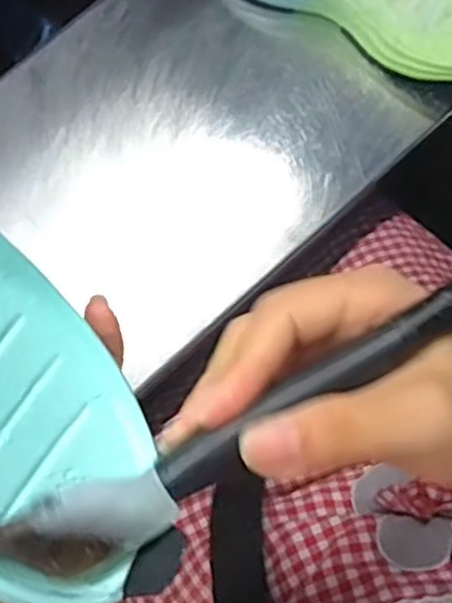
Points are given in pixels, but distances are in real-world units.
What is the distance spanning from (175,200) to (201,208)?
0.064 feet

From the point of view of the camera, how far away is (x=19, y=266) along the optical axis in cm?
22.8

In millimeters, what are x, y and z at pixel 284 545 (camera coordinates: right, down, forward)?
(33, 138, 413)

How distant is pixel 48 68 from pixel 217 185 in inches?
5.93

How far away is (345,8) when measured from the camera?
0.528 metres

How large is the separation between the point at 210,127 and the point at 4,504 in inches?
14.94

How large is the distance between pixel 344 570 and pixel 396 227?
31.5 cm

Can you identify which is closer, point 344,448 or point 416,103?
point 344,448

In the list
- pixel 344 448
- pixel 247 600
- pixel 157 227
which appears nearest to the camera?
pixel 344 448

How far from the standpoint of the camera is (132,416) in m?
0.240

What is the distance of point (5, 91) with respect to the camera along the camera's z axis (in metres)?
0.534

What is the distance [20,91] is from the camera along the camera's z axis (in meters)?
0.534

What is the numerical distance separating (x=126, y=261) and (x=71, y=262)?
0.124ft

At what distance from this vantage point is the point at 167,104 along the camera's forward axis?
21.16 inches

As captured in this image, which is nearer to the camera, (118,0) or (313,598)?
(313,598)

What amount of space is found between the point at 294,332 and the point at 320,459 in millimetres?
37

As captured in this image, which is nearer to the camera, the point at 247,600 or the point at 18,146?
the point at 247,600

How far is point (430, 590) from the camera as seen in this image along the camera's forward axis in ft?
1.198

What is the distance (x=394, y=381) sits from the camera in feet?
0.688

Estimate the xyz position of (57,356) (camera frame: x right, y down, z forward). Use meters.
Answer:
(-0.054, 0.018, 0.236)

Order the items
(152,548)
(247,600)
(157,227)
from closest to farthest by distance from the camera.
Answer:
(152,548), (247,600), (157,227)

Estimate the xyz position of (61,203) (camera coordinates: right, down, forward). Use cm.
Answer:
(-11.6, -6.9, 51.8)

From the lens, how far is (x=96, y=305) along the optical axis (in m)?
0.248
